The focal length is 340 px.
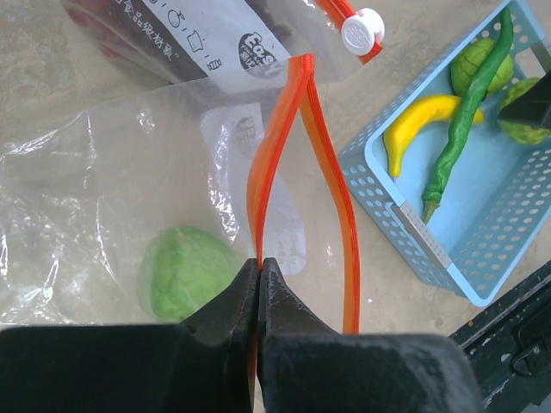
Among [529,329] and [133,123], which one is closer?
[133,123]

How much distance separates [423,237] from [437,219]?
126 millimetres

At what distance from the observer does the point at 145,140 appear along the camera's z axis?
30.6 centimetres

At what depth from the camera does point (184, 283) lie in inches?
8.91

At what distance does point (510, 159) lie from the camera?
0.462 m

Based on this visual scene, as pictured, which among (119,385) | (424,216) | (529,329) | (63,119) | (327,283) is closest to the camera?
(119,385)

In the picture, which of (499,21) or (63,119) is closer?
(63,119)

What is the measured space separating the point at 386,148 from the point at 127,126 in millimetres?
274

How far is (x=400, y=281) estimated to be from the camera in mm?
397

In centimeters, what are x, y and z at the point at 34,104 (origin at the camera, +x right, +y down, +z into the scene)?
(-20.6, -8.8, 27.7)

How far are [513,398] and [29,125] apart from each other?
0.633 m

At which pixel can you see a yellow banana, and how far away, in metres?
[413,120], 0.372 metres

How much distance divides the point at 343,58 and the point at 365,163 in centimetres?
15.4

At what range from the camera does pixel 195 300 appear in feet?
0.738

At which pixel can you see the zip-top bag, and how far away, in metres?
(95, 181), 0.290 metres

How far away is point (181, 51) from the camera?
0.643 ft

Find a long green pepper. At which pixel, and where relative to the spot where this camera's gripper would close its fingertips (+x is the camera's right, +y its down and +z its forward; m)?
(465, 120), offset (0.219, -0.126, 0.230)

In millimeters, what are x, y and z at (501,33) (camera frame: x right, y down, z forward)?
(249, -198, 372)

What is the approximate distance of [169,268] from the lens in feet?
0.744

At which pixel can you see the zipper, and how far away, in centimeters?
[270,154], 13.8 centimeters

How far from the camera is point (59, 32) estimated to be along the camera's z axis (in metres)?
0.286
